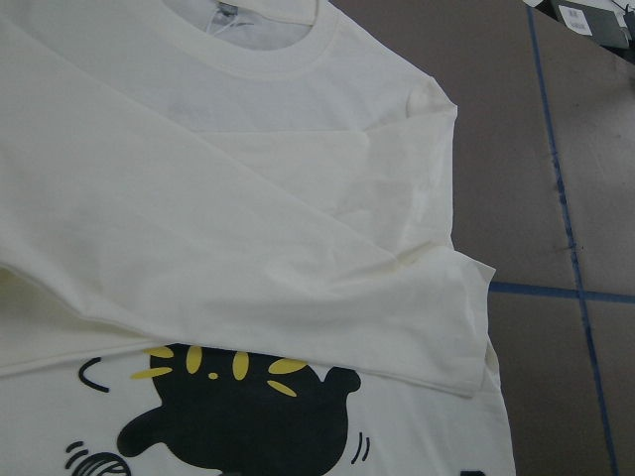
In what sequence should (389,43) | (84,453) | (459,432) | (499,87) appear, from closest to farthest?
1. (84,453)
2. (459,432)
3. (389,43)
4. (499,87)

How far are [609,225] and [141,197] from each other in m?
0.56

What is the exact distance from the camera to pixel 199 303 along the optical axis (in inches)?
11.70

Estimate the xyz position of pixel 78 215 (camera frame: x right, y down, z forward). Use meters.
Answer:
(-0.142, -0.015, 0.275)

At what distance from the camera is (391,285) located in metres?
0.38

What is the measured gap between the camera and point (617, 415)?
493 mm

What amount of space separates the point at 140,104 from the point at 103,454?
218 millimetres

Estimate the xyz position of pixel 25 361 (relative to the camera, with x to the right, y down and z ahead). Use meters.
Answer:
(-0.155, 0.064, 0.244)

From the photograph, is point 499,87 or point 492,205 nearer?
point 492,205

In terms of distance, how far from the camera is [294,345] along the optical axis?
32.3 cm

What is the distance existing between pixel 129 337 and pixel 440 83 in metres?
0.39

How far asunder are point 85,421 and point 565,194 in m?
0.54

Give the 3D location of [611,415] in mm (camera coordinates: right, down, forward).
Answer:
(312, 185, 488)

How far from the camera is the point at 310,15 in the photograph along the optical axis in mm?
415

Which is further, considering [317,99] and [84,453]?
[317,99]

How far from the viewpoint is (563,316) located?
19.22 inches

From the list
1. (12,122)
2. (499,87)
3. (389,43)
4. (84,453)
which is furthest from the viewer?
(499,87)

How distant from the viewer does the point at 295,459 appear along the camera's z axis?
0.995ft

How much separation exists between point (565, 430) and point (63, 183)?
0.48 m

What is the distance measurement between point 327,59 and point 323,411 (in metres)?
0.29

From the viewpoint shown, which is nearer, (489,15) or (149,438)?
(149,438)

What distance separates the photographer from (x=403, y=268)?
15.33 inches

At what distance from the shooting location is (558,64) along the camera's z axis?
628 mm
